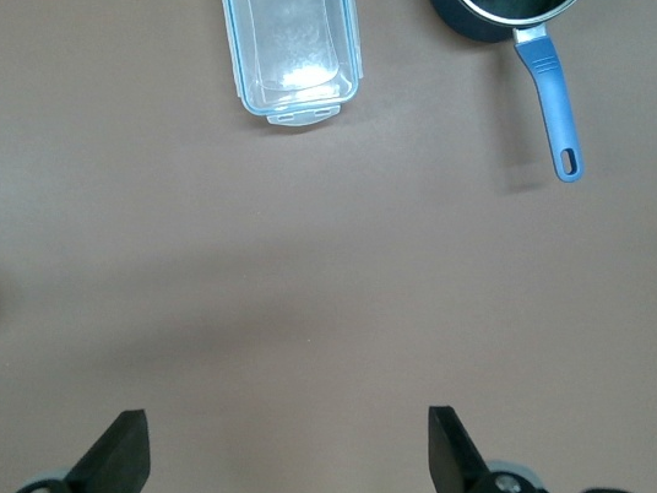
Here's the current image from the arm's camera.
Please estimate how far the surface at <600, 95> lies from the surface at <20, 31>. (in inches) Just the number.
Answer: 28.4
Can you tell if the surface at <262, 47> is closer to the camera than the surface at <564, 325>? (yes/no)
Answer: yes
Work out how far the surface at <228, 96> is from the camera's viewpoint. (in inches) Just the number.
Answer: 22.9
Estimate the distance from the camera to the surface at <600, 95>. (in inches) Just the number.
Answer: 23.5
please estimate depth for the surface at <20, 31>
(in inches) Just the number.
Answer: 22.2
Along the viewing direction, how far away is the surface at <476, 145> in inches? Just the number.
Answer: 23.7
